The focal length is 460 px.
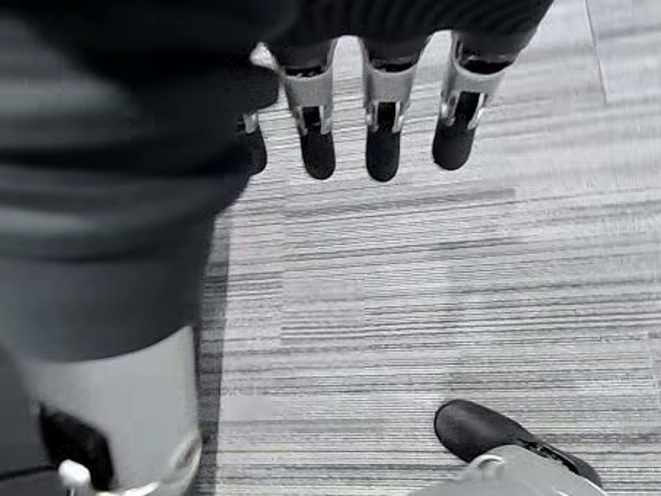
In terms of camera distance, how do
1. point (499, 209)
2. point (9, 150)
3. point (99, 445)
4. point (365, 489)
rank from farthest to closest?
point (499, 209), point (365, 489), point (99, 445), point (9, 150)

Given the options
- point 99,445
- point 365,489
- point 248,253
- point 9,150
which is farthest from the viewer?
point 248,253

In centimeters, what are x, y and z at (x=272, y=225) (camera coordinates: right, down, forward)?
(-8.5, -3.2, 67.6)

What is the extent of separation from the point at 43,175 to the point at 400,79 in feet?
0.435

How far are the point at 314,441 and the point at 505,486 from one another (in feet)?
1.164

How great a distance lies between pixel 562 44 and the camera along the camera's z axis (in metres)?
0.663

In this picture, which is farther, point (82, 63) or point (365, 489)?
point (365, 489)

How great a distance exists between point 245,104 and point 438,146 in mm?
131

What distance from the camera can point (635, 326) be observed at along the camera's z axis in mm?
528

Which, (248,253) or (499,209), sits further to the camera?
(248,253)

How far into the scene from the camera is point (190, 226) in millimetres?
66

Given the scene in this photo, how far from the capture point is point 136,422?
0.234 feet

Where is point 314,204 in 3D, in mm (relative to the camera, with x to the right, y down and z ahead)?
(-23, -62, 671)

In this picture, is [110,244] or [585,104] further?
[585,104]

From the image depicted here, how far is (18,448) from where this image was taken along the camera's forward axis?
32.7 centimetres

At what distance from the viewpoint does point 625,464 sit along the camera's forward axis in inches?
19.15

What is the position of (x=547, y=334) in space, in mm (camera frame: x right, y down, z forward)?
(262, 105, 546)

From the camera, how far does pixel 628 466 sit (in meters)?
0.486

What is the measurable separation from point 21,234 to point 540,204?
0.629 meters

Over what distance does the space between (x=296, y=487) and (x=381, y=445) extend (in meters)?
0.118

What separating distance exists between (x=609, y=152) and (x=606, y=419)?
1.094ft

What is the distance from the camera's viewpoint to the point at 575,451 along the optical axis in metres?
0.501

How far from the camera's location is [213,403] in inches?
24.21
